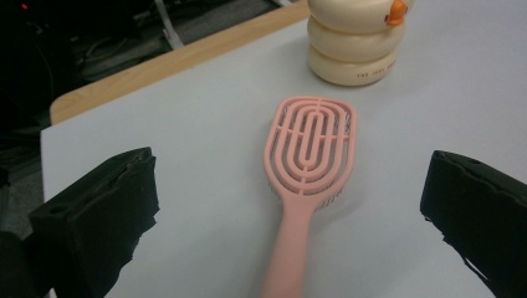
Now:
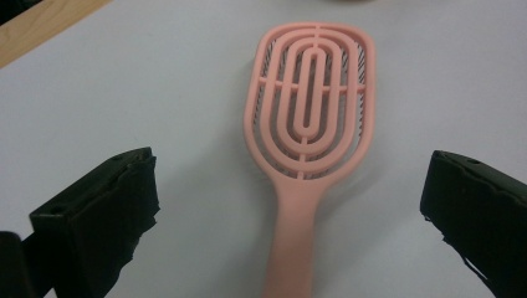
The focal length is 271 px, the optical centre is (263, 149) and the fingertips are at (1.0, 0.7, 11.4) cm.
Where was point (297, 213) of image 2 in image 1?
[296, 219]
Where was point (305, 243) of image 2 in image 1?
[302, 244]
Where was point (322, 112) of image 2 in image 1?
[319, 151]
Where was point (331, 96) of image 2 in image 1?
[325, 141]
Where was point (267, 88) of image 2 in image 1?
[282, 133]
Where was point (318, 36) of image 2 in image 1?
[319, 105]
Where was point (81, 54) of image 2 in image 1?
[144, 107]
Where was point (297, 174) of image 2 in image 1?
[299, 191]
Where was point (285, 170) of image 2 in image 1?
[290, 188]
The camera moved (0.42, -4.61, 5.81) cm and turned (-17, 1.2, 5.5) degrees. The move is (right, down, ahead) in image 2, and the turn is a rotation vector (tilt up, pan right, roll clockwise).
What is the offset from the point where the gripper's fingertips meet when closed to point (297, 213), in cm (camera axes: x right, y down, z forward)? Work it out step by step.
Match in image 1: (296, 219)
Lens distortion: small
With the camera's turn undone = (296, 219) rotated by (17, -1.2, -5.5) degrees = (292, 134)
Shift in y = 134 - 213 = -79 px
Pixels from centre = 134 - 149 = -15 px
Depth = (focal length * move down - pixels from centre * move ahead) / shift = (271 * (-4.61) - (-15) * 5.81) / (-79) = (-1249.31 - (-87.15)) / (-79) = -1162.16 / (-79) = 14.7 cm
Right of the camera = (x - centre x) * depth / focal length = (297 - 263) * 14.7 / 271 = 1.8 cm
Down from the camera = (y - centre y) * depth / focal length = (213 - 149) * 14.7 / 271 = 3.5 cm
From the fingertips = (right, down, depth) - fingertips = (1.8, 3.5, 14.7) - (1.0, 0.7, 11.4) = (0.8, 2.8, 3.3) cm
Between the fingers? no
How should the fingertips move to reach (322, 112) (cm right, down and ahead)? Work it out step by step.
Match in image 1: (319, 151)
Lens distortion: small
With the camera's turn undone = (319, 151) rotated by (17, -1.2, -5.5) degrees = (311, 63)
Shift in y = 63 - 112 = -49 px
Pixels from centre = 63 - 149 = -86 px
Depth = (focal length * move down - pixels from centre * move ahead) / shift = (271 * (-4.61) - (-86) * 5.81) / (-49) = (-1249.31 - (-499.66)) / (-49) = -749.65 / (-49) = 15.3 cm
Right of the camera = (x - centre x) * depth / focal length = (322 - 263) * 15.3 / 271 = 3.3 cm
Down from the camera = (y - centre y) * depth / focal length = (112 - 149) * 15.3 / 271 = -2.1 cm
From the fingertips = (right, down, depth) - fingertips = (3.3, -2.1, 15.3) - (1.0, 0.7, 11.4) = (2.3, -2.8, 3.9) cm
Between the fingers? no
